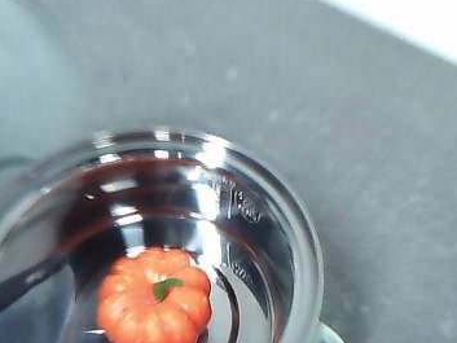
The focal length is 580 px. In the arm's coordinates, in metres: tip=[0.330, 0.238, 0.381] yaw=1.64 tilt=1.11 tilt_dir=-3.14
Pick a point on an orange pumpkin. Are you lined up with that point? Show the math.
Orange pumpkin: at (156, 304)
Going straight down, the gripper lands: below the picture
Gap right in the picture ≈ -0.046 m
Gap up in the picture ≈ 0.119 m
Picture right, in the arm's axes = (cos(yaw), sin(yaw)) = (cos(1.64), sin(1.64)) = (-0.069, 0.998)
Picture up, in the arm's axes = (-sin(yaw), cos(yaw)) = (-0.998, -0.069)
Move = gap right * picture right + gap up * picture up = -0.046 * (-0.069, 0.998) + 0.119 * (-0.998, -0.069) = (-0.116, -0.054) m
New position = tip + move = (0.330, 0.238) + (-0.116, -0.054) = (0.214, 0.184) m
Length of the move = sqrt((-0.116)^2 + (-0.054)^2) = 0.128 m
Lined up (within 0.02 m)? 0.128 >= 0.02, so no
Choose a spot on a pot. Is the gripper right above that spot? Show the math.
Pot: at (298, 224)
Going straight down, the gripper lands: below the picture
Gap right in the picture ≈ 0.047 m
Gap up in the picture ≈ 0.173 m
Picture right, in the arm's axes = (cos(yaw), sin(yaw)) = (cos(1.64), sin(1.64)) = (-0.069, 0.998)
Picture up, in the arm's axes = (-sin(yaw), cos(yaw)) = (-0.998, -0.069)
Move = gap right * picture right + gap up * picture up = 0.047 * (-0.069, 0.998) + 0.173 * (-0.998, -0.069) = (-0.176, 0.035) m
New position = tip + move = (0.330, 0.238) + (-0.176, 0.035) = (0.154, 0.273) m
Length of the move = sqrt((-0.176)^2 + 0.035^2) = 0.179 m
Lined up (within 0.02 m)? 0.179 >= 0.02, so no
